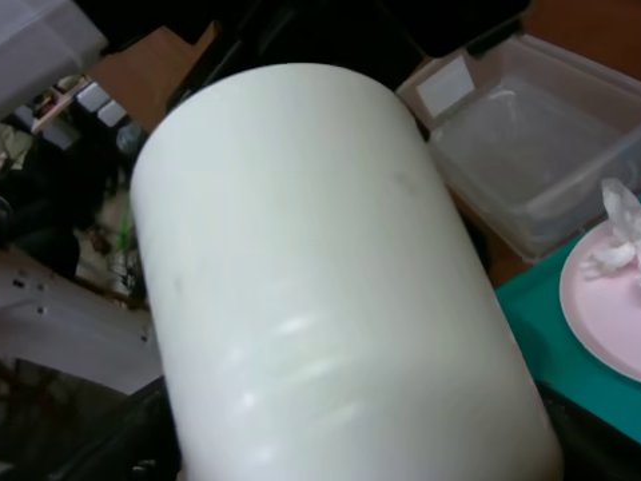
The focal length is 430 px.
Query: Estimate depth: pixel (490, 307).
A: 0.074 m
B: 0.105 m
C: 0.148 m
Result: A: 0.074 m
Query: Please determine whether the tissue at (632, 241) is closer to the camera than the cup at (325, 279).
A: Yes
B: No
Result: B: No
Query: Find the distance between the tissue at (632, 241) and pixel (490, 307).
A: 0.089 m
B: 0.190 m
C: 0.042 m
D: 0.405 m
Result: D: 0.405 m
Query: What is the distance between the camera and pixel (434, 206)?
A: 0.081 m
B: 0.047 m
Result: A: 0.081 m
